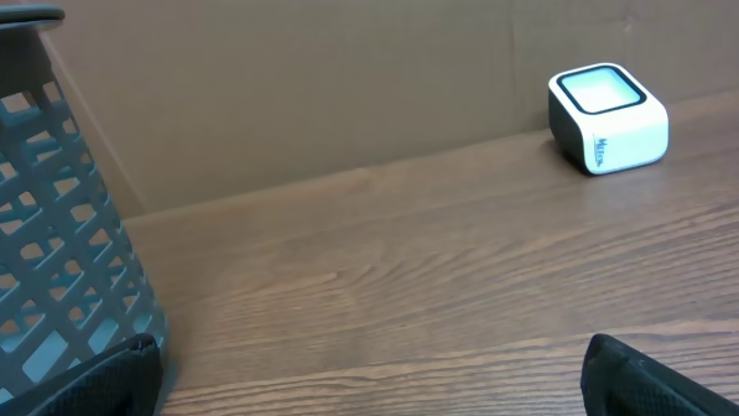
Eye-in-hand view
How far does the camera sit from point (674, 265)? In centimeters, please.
31.4 centimeters
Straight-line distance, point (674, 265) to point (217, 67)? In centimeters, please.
57.9 centimeters
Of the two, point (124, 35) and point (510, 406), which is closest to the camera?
point (510, 406)
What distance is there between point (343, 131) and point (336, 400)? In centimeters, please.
41.5 centimeters
